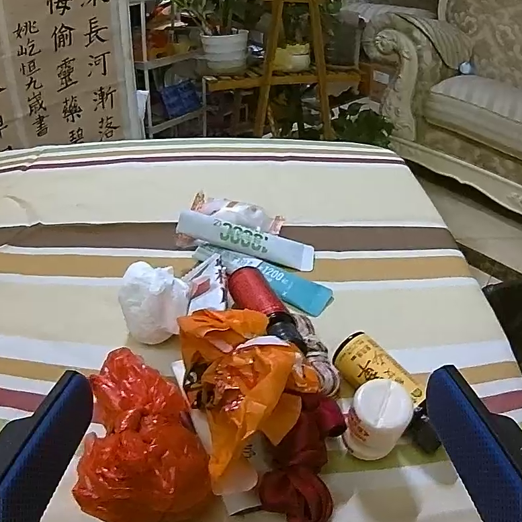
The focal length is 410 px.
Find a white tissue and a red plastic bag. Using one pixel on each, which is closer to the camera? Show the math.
White tissue: pixel (152, 295), depth ≈ 20.8 cm
Red plastic bag: pixel (142, 477), depth ≈ 12.4 cm
Compare the depths: 12.4 < 20.8
Closer: red plastic bag
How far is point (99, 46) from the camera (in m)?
0.917
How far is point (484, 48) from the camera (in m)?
1.635
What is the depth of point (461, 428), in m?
0.086
